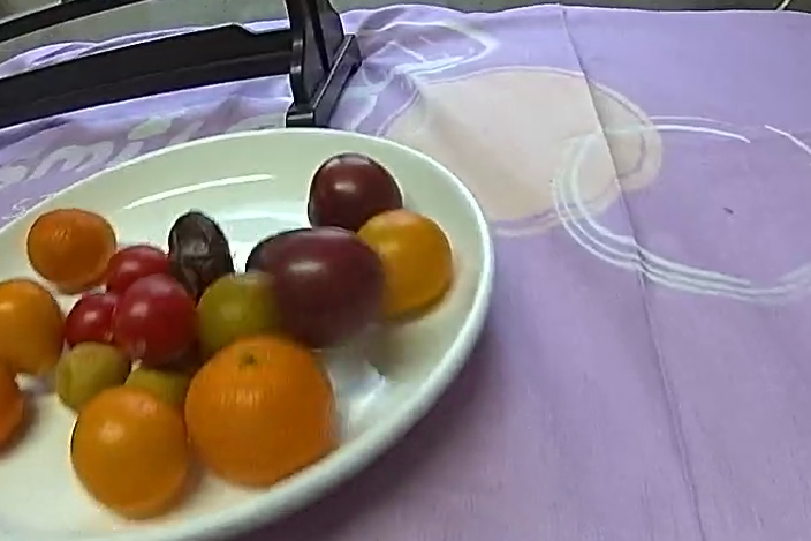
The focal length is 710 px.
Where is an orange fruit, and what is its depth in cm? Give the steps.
Position in the image: (263, 404)
Endpoints: (192, 445), (326, 374)
Apparent size = √((326 - 192)² + (445 - 374)²) = 152 px
True size ≈ 4.6 cm
Depth = focal length · true size / apparent size = 710 · 4.6 / 152 = 21.5 cm
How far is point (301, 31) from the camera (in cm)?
38.9
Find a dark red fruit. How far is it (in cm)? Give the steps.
Position in the image: (351, 185)
Endpoints: (308, 213), (387, 170)
Apparent size = √((387 - 308)² + (213 - 170)²) = 90 px
True size ≈ 3.7 cm
Depth = focal length · true size / apparent size = 710 · 3.7 / 90 = 29.2 cm
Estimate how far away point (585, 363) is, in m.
0.24
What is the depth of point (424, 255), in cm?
25.0
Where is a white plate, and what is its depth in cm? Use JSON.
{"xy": [19, 503], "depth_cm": 22.9}
